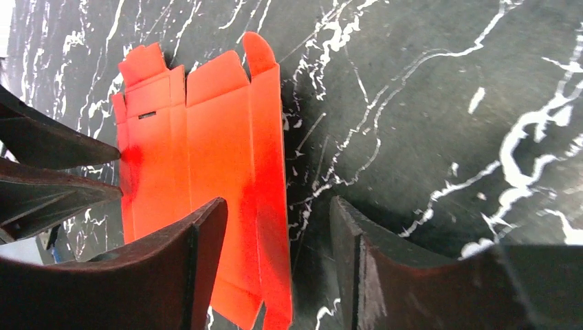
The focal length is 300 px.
Report the depth value at pixel [255, 104].
Options: 1.6 inches | 6.9 inches | 3.3 inches | 14.4 inches

6.9 inches

Please tell me the depth of pixel [459, 117] as seen from the camera.
Options: 4.7 inches | 3.4 inches

4.7 inches

Identify the one closer to the camera: pixel [482, 22] or pixel [199, 153].
Options: pixel [482, 22] | pixel [199, 153]

pixel [482, 22]

How much distance separates the camera from pixel [86, 232]?
Options: 30.8 inches | 14.0 inches

14.0 inches

Where along the depth axis is pixel [133, 170], counting from the camera?
Options: 41.7 inches | 21.3 inches | 81.9 inches | 10.8 inches

10.8 inches

Work out how far pixel [154, 65] is from the camera's viewpoint.
Options: 2.1 inches | 1.0 inches | 4.5 inches | 9.6 inches

9.6 inches

Straight-line distance, pixel [255, 104] to pixel [86, 232]?
Options: 12.2 inches | 6.4 inches

12.2 inches

